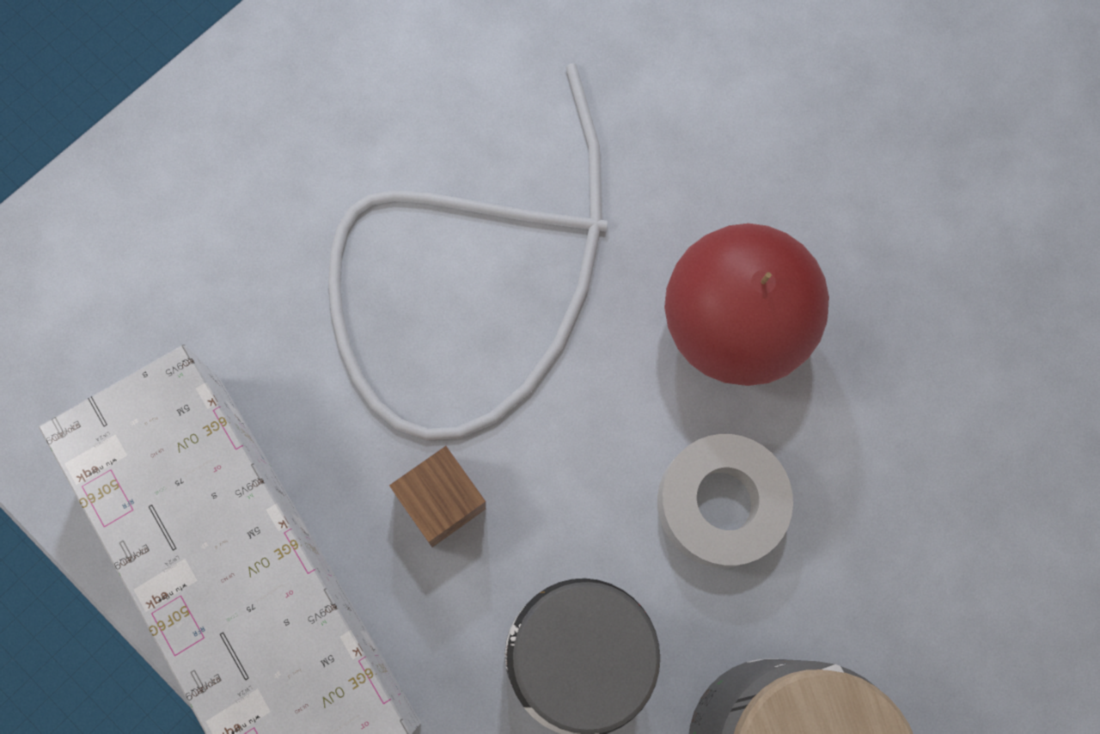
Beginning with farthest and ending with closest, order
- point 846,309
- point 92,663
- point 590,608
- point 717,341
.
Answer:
point 92,663
point 846,309
point 717,341
point 590,608

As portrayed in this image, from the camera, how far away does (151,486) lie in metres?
0.501

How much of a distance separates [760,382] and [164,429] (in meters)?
0.286

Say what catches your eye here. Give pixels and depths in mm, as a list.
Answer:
- jar [583, 657]: 459 mm

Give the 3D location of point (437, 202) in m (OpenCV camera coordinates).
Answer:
(-0.061, -0.090, 0.611)

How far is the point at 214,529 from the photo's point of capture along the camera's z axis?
49.8cm

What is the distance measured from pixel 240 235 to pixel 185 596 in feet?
0.678

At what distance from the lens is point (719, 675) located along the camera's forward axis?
55.7cm

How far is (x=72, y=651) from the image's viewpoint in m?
1.292

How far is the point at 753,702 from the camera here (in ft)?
1.537

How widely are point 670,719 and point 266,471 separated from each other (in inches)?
9.19

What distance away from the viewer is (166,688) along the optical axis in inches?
50.71

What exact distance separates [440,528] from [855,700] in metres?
0.204

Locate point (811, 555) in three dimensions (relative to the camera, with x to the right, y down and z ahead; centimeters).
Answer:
(13.5, 9.8, 58.0)

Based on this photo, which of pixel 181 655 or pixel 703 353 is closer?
pixel 181 655

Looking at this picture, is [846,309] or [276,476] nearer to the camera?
[276,476]

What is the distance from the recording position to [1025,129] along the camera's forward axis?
645 millimetres

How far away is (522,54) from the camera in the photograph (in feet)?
2.100
